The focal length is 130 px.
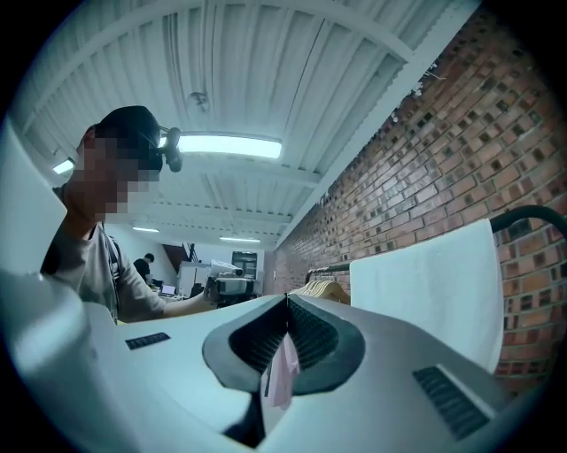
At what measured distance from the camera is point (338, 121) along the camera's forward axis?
109.9cm

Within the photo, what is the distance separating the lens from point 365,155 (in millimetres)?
895

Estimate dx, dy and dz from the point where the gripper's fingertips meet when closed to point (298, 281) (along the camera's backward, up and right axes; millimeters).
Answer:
(-1975, -806, 214)

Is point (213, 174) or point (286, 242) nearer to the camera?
point (213, 174)

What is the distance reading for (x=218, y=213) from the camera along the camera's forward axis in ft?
9.28

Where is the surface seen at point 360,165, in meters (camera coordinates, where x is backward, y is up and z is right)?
(-0.957, 0.517, 0.612)

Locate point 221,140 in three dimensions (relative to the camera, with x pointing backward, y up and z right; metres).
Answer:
(-0.926, 0.733, -0.530)

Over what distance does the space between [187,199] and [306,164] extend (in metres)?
2.46

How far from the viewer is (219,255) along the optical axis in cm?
471.4

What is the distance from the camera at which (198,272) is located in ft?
14.04

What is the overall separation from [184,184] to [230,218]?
1.23m

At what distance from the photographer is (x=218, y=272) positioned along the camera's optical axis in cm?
28.8

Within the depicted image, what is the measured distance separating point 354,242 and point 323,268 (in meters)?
0.49

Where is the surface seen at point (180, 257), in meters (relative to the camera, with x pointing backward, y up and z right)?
(-4.867, -1.217, -4.535)

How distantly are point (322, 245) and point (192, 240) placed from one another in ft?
12.91

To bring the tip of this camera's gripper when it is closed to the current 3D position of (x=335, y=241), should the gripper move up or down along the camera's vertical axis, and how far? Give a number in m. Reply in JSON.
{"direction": "down", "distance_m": 0.065}

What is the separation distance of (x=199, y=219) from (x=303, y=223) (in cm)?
275.3

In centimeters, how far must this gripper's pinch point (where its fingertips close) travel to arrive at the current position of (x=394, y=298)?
35.2

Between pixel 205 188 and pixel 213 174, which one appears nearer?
pixel 213 174

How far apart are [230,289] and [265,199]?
236.4 cm

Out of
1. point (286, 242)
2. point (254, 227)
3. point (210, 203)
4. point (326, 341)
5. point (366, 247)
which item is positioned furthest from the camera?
point (254, 227)

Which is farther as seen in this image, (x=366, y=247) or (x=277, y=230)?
(x=277, y=230)

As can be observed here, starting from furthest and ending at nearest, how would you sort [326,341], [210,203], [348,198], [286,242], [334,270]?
1. [286,242]
2. [210,203]
3. [348,198]
4. [334,270]
5. [326,341]

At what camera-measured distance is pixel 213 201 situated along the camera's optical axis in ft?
8.29

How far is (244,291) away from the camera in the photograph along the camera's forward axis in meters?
0.23

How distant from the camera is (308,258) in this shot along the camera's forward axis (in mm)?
1809

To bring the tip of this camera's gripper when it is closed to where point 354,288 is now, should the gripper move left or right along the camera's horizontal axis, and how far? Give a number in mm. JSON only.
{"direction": "right", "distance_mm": 246}
